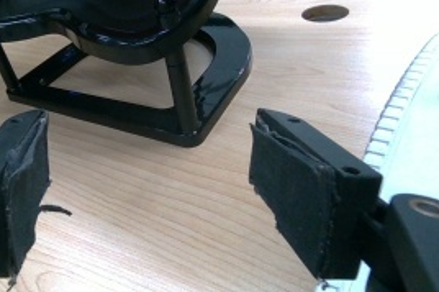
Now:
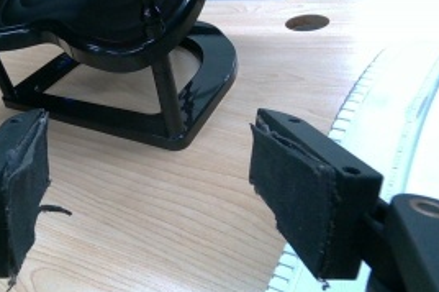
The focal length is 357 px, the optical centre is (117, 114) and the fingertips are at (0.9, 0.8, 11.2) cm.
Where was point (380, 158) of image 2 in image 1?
out of view
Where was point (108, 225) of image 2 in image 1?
[119, 227]
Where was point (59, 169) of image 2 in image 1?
[66, 166]
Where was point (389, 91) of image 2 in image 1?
out of view
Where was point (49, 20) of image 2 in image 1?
[56, 9]
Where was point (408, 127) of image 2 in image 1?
out of view
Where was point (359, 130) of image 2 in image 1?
[411, 130]
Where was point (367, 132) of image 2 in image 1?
[421, 132]
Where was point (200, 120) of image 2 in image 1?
[215, 115]
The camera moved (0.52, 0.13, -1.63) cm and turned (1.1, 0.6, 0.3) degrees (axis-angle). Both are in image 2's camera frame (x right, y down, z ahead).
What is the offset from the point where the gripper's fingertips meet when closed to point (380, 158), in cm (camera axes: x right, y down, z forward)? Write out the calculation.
Match in image 1: out of view, so can't triangulate
Estimated depth: about 13.4 cm
Right of the camera = (x - centre x) * depth / focal length = (380 - 117) * 13.4 / 357 = 9.9 cm
Down from the camera = (y - centre y) * depth / focal length = (158 - 114) * 13.4 / 357 = 1.7 cm
Offset = (right, down, depth) - fingertips = (9.9, 1.7, 13.4) - (0.9, 0.8, 11.2) = (9.0, 0.9, 2.2) cm
Between the fingers? no
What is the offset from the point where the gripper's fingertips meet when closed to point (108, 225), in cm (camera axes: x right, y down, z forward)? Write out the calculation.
Match in image 1: (119, 227)
Lens distortion: small, but the shift is too small to rely on once the turn is undone
Estimated depth: about 26.9 cm
Right of the camera = (x - centre x) * depth / focal length = (108 - 117) * 26.9 / 357 = -0.7 cm
Down from the camera = (y - centre y) * depth / focal length = (225 - 114) * 26.9 / 357 = 8.4 cm
Offset = (right, down, depth) - fingertips = (-0.7, 8.4, 26.9) - (0.9, 0.8, 11.2) = (-1.6, 7.6, 15.7) cm
Between the fingers? no
